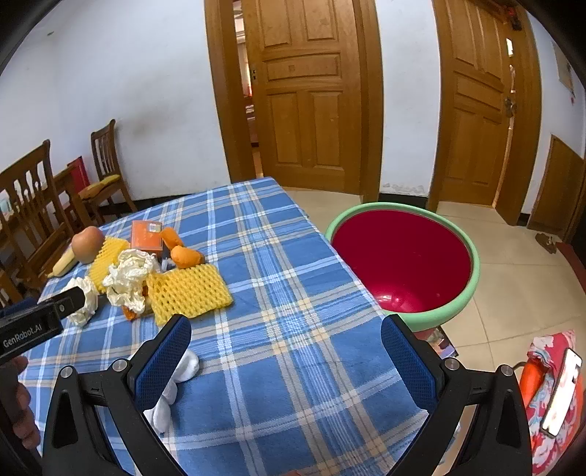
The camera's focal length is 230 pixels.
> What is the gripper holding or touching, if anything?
The gripper doesn't appear to be holding anything.
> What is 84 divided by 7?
12
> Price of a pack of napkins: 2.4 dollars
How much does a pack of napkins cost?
A pack of napkins costs 2.4 dollars.
> If I'm looking through this camera, how far away is the point at (246, 369)? Answer in a sentence.
It's 169 mm away.
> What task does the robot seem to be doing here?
Tidying up a cluttered table
> The tissue @ (186, 366) or the point at (342, 104), which one's closer? Answer in a sentence.
The tissue @ (186, 366) is nearer the lens.
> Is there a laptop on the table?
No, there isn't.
